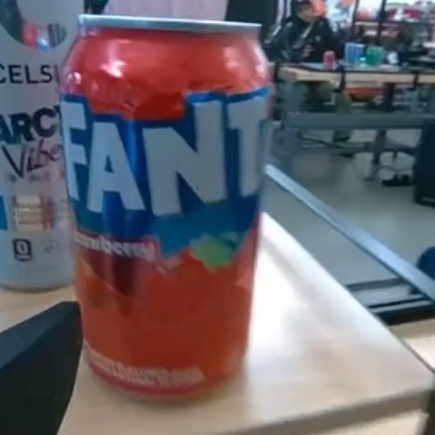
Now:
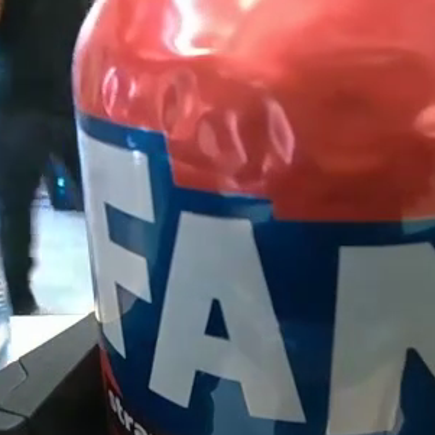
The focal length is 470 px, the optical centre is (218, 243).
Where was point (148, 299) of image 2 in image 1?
moved
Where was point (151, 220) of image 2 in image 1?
moved
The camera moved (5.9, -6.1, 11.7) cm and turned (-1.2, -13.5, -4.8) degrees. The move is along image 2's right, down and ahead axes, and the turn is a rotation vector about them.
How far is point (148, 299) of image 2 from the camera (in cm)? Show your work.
Match in image 1: it moved, so can't triangulate
Depth ≈ 6.0 cm
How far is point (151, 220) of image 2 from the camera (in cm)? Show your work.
Match in image 1: it moved, so can't triangulate
Depth ≈ 5.5 cm
